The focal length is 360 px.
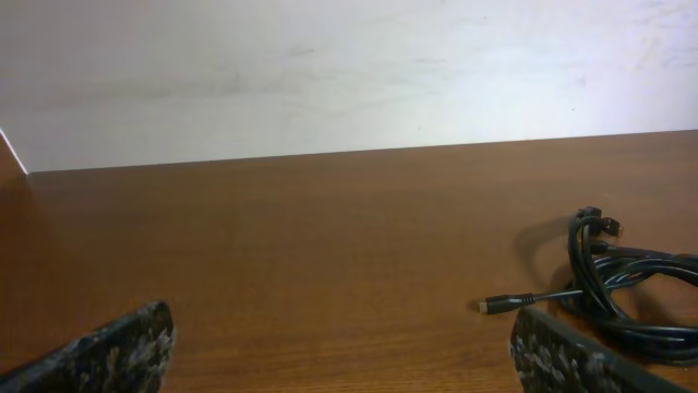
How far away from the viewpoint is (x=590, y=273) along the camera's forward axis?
295mm

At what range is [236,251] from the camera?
15.65 inches

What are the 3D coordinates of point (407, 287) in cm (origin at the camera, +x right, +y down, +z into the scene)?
(5.4, 8.6, 33.6)

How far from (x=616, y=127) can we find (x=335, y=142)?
501 mm

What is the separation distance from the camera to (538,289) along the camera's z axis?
0.324m

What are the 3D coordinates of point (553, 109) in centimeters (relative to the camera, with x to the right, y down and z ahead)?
(35.0, -15.0, 60.4)

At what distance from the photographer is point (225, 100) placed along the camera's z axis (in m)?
0.580

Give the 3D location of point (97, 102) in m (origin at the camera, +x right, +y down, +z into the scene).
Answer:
(-0.415, -0.156, 0.576)

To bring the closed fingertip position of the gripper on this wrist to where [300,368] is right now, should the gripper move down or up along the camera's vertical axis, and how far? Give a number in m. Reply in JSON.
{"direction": "down", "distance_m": 0.097}

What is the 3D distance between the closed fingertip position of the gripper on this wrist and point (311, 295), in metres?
0.248

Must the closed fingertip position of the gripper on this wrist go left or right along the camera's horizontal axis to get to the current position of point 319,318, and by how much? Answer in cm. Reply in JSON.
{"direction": "left", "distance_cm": 2.6}

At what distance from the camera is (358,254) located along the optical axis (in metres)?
0.382

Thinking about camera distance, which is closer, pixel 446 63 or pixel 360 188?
pixel 360 188

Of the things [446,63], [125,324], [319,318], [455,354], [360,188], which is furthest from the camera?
[446,63]

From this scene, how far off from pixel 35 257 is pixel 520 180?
627mm

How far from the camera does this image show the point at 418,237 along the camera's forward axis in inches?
15.88

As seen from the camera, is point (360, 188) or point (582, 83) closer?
point (360, 188)

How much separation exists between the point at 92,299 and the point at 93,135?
0.380m

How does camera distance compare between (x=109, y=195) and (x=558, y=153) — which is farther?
(x=558, y=153)

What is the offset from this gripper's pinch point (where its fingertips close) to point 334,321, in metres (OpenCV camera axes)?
(-0.013, 0.074, 0.210)

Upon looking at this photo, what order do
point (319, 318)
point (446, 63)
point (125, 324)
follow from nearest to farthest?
point (125, 324) → point (319, 318) → point (446, 63)

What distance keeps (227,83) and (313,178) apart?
8.26 inches

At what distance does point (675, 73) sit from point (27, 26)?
1.018m

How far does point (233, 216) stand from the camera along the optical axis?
462 mm

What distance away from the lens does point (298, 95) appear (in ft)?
1.901

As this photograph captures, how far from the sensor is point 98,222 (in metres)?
0.471

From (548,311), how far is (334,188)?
307 millimetres
